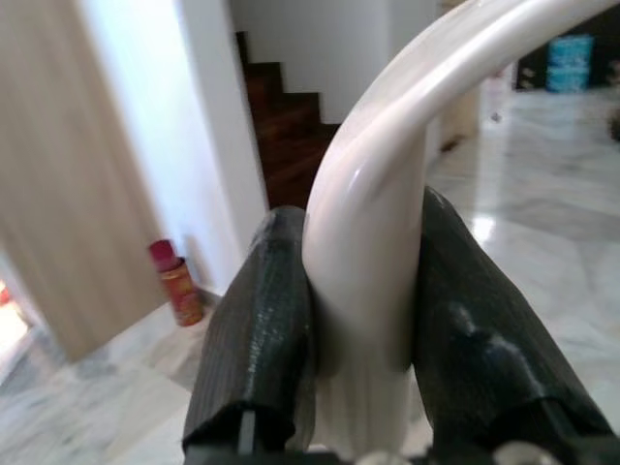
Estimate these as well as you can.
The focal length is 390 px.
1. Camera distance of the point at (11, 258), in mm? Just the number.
1011
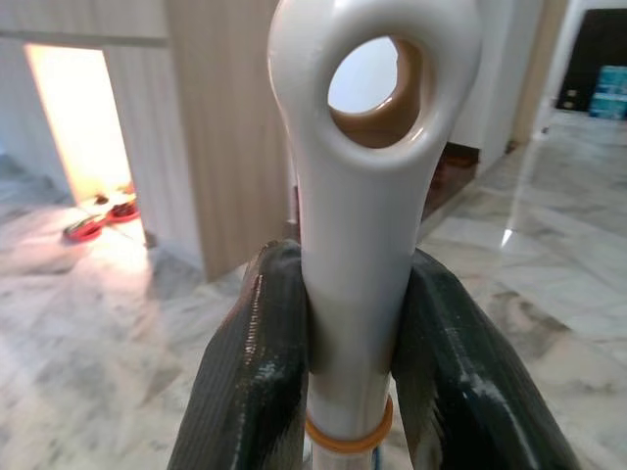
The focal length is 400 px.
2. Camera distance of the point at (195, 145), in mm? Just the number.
1122
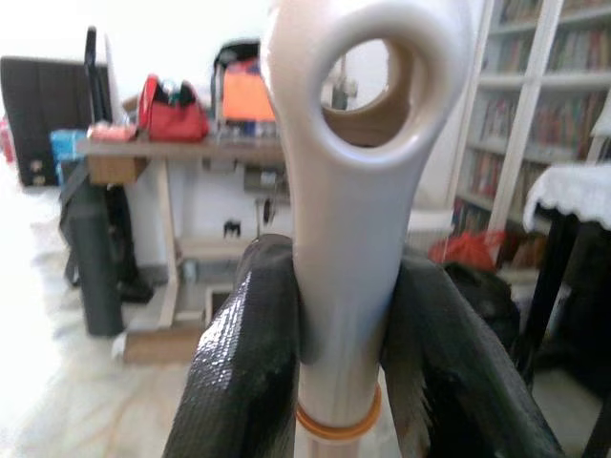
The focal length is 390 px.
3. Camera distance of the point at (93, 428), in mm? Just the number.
1013
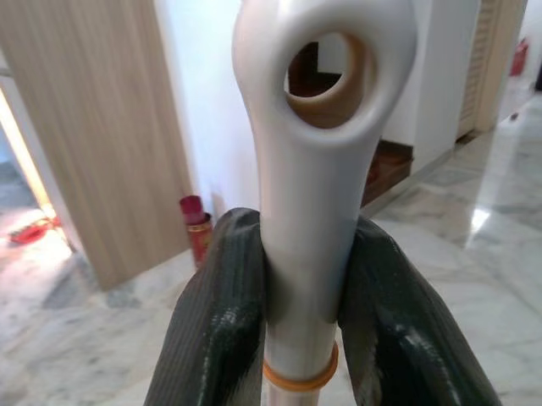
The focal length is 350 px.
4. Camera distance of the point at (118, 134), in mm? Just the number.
1076
